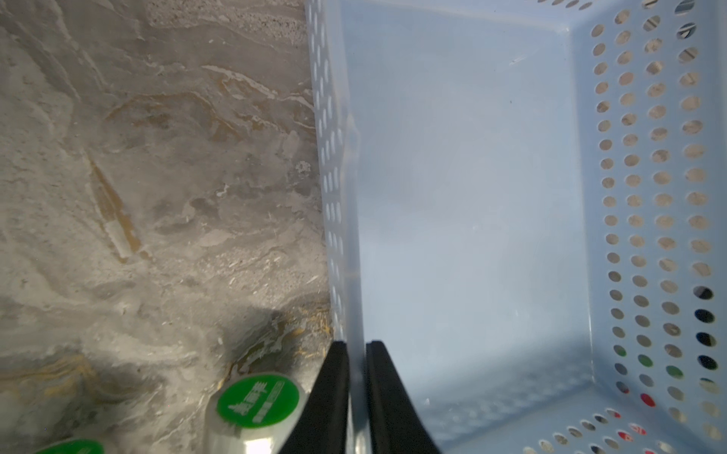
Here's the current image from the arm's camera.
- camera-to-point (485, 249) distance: 19.2 cm
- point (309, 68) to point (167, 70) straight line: 7.9 cm
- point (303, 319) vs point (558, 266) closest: point (303, 319)
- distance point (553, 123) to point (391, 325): 19.9 cm
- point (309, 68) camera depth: 16.2 cm
